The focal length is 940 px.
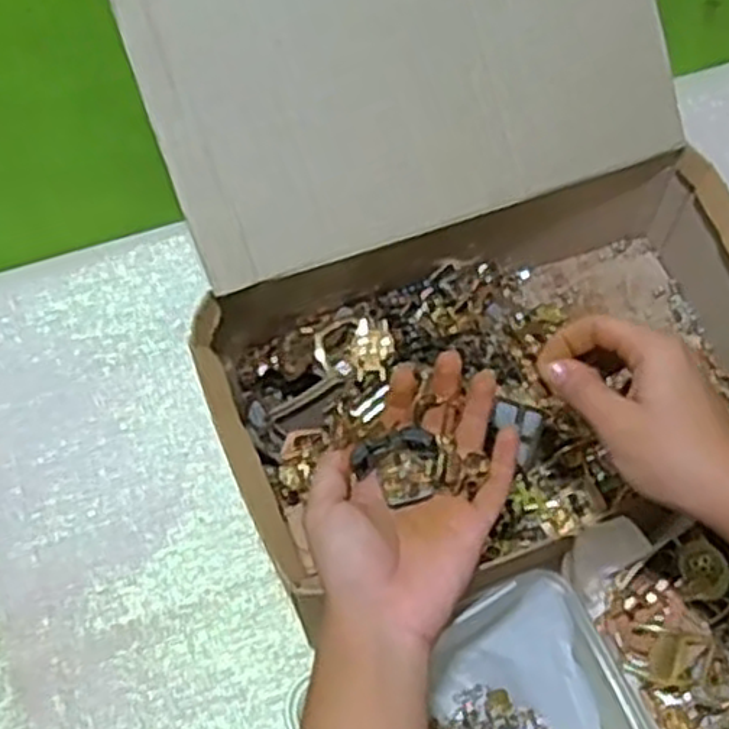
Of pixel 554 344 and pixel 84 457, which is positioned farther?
pixel 84 457

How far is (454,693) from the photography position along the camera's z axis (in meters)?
0.54

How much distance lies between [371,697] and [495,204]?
0.32 metres

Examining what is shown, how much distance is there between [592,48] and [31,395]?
0.43m

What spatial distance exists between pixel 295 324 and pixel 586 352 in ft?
0.78

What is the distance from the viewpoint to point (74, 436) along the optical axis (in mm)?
640

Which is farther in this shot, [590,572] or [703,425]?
[590,572]

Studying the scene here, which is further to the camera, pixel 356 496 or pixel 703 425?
pixel 356 496

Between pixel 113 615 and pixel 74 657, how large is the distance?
3.0cm

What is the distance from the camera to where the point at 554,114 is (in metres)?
0.58

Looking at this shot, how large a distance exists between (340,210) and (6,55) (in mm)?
208

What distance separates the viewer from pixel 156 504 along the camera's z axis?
61.4 centimetres

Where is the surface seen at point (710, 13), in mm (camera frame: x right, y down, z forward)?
(275, -280, 719)

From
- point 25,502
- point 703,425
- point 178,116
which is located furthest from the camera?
point 25,502

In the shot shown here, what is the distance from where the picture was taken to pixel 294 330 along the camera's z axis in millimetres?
613

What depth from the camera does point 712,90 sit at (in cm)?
75.4

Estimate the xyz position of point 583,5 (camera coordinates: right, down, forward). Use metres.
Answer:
(0.136, -0.224, 0.570)

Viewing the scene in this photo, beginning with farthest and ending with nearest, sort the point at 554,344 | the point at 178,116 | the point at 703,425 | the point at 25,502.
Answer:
the point at 25,502
the point at 178,116
the point at 554,344
the point at 703,425

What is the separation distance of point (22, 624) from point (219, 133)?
305mm

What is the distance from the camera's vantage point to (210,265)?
545mm

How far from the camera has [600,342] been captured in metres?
0.43

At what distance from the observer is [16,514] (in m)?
0.61

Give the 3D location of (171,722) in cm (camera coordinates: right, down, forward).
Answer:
(-10.5, 19.8, 54.5)
